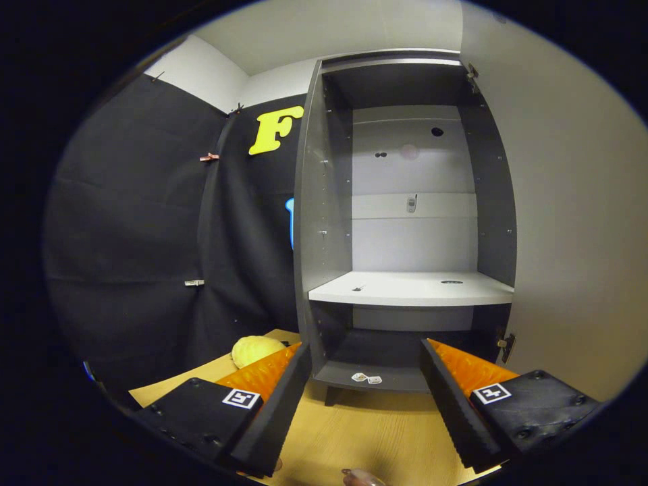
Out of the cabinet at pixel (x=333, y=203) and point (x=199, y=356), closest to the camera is the cabinet at pixel (x=333, y=203).
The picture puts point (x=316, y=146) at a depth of 38.3 cm.
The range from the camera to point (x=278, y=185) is 86.0 cm.
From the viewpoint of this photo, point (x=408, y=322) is 54.7 cm away.
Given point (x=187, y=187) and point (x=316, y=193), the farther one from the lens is point (x=187, y=187).
